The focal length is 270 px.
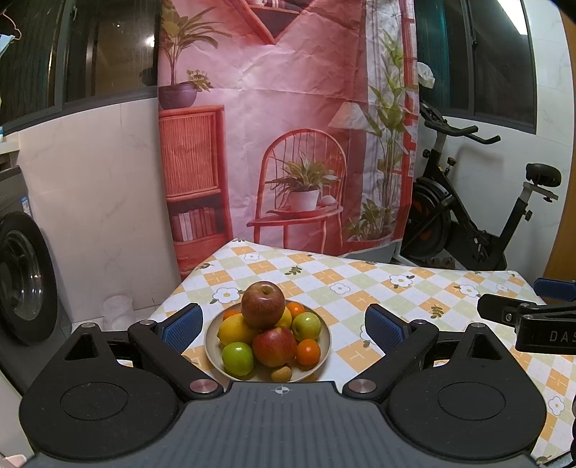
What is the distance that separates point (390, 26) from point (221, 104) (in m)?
0.970

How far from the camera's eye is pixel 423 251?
1.489m

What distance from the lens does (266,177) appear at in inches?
38.28

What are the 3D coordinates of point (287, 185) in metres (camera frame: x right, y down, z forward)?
(0.016, -0.222, 1.026)

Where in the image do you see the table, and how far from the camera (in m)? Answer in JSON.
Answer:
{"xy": [414, 298], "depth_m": 0.518}

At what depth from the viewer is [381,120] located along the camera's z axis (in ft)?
3.665

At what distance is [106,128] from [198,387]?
1.186 metres

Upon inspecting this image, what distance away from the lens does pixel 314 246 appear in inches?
47.32

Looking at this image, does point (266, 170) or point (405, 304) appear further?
point (266, 170)

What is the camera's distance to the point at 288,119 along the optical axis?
0.918 metres

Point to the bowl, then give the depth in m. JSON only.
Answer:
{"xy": [324, 338], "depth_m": 0.403}

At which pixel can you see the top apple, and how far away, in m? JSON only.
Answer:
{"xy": [263, 304], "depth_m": 0.351}

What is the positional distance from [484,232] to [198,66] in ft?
4.472

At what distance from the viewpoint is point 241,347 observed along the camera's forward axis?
344 mm

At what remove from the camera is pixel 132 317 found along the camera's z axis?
3.787 feet

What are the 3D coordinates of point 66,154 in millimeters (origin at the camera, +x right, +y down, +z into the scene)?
(-905, -370, 808)

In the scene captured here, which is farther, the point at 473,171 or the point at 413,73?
the point at 473,171

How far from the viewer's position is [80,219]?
933 mm

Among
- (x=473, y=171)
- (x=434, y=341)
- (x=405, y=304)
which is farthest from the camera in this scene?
(x=473, y=171)

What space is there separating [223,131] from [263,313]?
0.688 m
